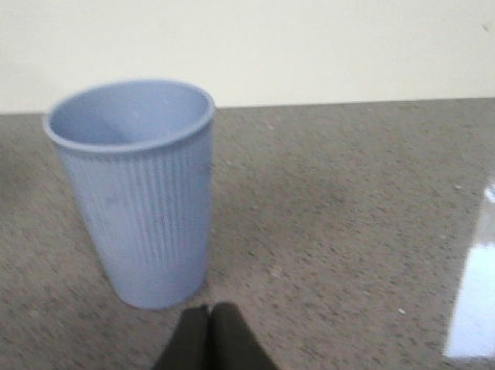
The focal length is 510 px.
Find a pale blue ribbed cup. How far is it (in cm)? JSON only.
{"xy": [103, 129], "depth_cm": 28.0}
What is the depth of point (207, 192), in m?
0.26
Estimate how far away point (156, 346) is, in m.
0.26
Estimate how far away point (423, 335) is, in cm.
25.8
